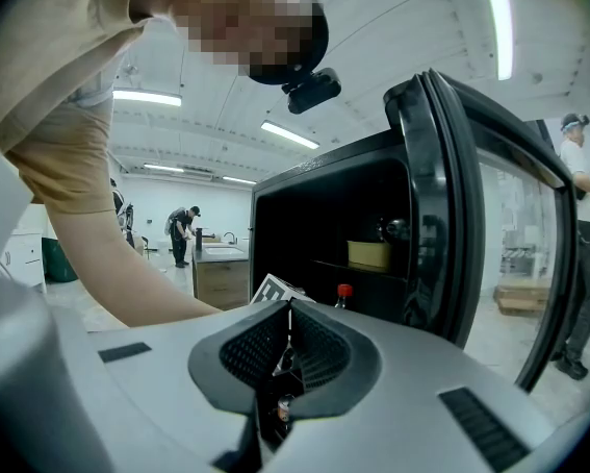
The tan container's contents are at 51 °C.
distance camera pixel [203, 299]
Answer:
0.77 meters
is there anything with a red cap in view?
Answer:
Yes, there's a small bottle-like item with a red cap.
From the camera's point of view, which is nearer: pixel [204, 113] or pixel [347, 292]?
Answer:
pixel [347, 292]
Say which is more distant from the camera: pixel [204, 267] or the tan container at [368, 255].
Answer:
pixel [204, 267]
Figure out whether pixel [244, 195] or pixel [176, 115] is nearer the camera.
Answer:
pixel [176, 115]
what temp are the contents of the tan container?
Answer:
51 °C
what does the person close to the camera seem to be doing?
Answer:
Reaching toward an open black appliance
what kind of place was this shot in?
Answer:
A bright indoor workspace with white walls and long ceiling lights.
